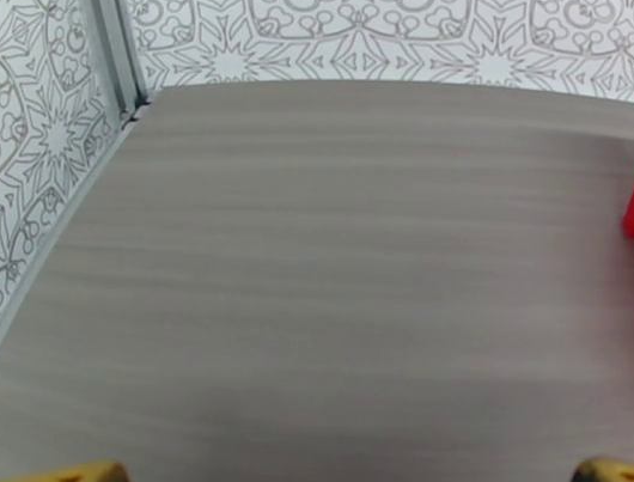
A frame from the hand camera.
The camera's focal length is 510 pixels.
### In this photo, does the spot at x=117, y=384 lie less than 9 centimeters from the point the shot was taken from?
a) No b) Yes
a

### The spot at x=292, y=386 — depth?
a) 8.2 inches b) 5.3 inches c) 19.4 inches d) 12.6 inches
a

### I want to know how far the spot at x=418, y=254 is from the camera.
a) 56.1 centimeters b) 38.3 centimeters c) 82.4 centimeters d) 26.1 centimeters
d

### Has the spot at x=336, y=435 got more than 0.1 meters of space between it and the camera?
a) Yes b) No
a

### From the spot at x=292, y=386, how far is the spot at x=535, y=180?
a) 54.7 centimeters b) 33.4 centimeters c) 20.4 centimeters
c

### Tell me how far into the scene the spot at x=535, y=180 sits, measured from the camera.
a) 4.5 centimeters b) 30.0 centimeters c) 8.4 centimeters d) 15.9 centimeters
b

